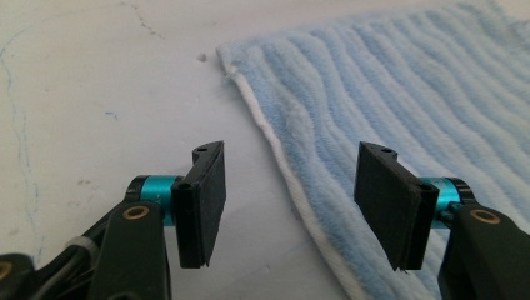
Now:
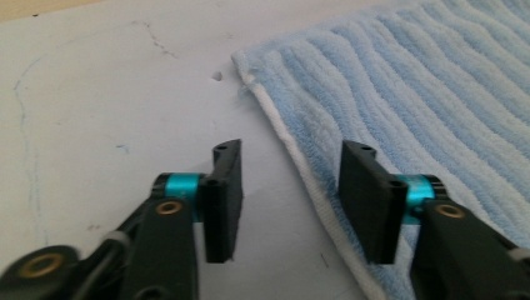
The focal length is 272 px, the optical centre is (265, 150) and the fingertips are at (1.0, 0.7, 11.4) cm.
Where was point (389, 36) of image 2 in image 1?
[361, 44]
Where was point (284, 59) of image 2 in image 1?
[265, 54]
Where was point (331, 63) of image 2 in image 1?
[308, 59]
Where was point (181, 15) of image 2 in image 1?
[169, 3]
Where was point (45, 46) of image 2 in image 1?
[31, 18]
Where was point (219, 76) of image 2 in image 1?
[203, 58]
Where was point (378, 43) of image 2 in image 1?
[351, 48]
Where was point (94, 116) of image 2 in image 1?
[82, 85]
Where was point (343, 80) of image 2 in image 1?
[316, 75]
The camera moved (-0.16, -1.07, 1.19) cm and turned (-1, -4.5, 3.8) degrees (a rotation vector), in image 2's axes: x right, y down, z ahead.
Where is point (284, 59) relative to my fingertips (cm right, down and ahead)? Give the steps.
In image 1: (265, 54)
Lens distortion: small
Without the rotation = (265, 54) rotated by (1, 4.5, -3.8) degrees = (280, 48)
Parallax in y = 48 − 59 = -11 px
Pixels from centre = 48 − 150 = -102 px
Depth = (focal length × move down − pixels from centre × move ahead) / parallax = (272 × (-1.07) − (-102) × 1.19) / (-11) = (-291.04 − (-121.38)) / (-11) = -169.66 / (-11) = 15.4 cm
Right of the camera = (x − centre x) × depth / focal length = (284 − 265) × 15.4 / 272 = 1.1 cm
Down from the camera = (y − centre y) × depth / focal length = (59 − 150) × 15.4 / 272 = -5.2 cm
Offset = (right, down, depth) − fingertips = (1.1, -5.2, 15.4) − (1.0, 0.7, 11.4) = (0.1, -5.9, 4.0) cm
Between the fingers? no
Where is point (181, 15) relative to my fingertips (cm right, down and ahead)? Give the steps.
In image 1: (169, 3)
Lens distortion: small
Without the rotation = (169, 3) rotated by (1, 4.5, -3.8) degrees = (182, 7)
Parallax in y = 7 − 15 = -8 px, too small to triangulate
Estimated depth ≈ 17.1 cm
Right of the camera = (x − centre x) × depth / focal length = (181 − 265) × 17.1 / 272 = -5.3 cm
Down from the camera = (y − centre y) × depth / focal length = (15 − 150) × 17.1 / 272 = -8.5 cm
Offset = (right, down, depth) − fingertips = (-5.3, -8.5, 17.1) − (1.0, 0.7, 11.4) = (-6.3, -9.2, 5.7) cm
Between the fingers? no
